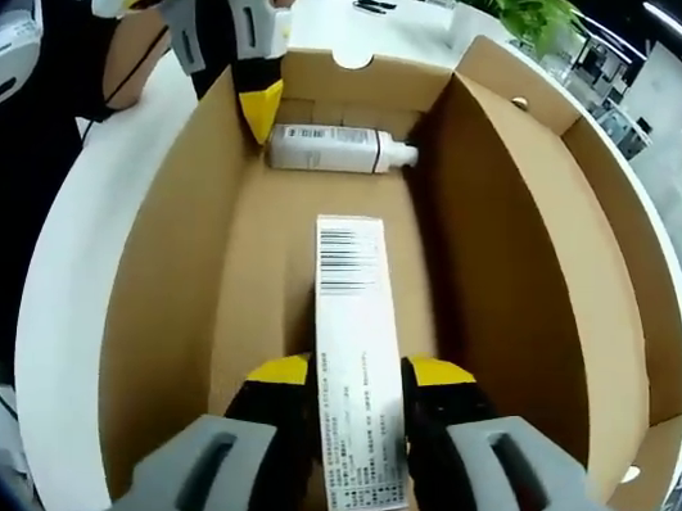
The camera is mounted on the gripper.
How wide does the white bottle at pixel (335, 149) measure (metres)? Number only. 0.034
Which one is closer up, the open brown cardboard shoe box at pixel (523, 257) or the white bottle at pixel (335, 149)? open brown cardboard shoe box
how far away is the long white carton at pixel (352, 348) from the camera in this shot
(in metres) Number only. 0.084
